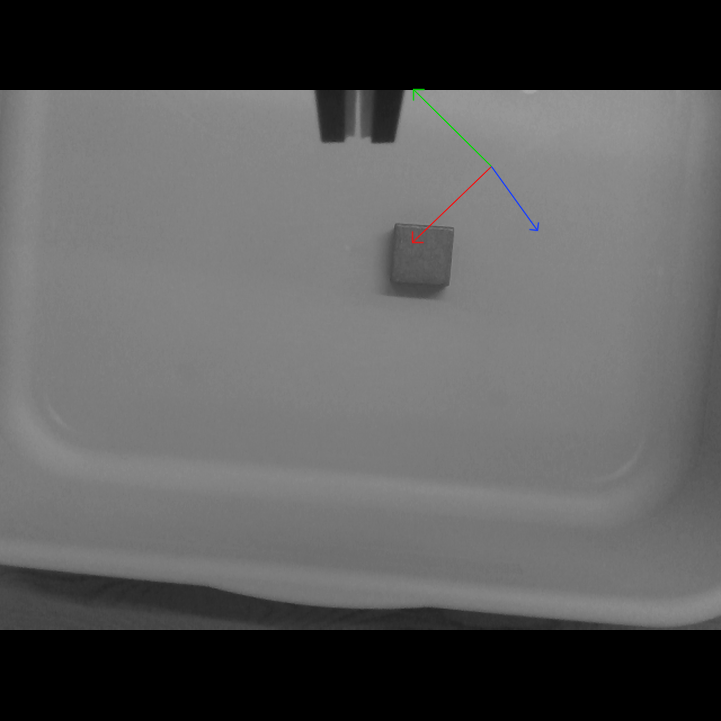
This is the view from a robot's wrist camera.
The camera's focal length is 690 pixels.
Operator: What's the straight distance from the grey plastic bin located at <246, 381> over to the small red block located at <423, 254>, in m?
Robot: Approx. 0.170 m
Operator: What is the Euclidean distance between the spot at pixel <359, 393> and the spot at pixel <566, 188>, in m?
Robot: Approx. 0.221 m
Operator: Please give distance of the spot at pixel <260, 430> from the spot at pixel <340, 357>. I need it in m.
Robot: Approx. 0.086 m
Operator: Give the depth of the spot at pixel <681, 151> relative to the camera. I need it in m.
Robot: Approx. 0.519 m
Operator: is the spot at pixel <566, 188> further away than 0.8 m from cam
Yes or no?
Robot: No
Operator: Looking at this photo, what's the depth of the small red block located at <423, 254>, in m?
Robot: Approx. 0.510 m
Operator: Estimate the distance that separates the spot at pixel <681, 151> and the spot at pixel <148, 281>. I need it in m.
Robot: Approx. 0.417 m
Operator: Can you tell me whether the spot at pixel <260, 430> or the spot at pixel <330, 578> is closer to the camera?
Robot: The spot at pixel <330, 578>
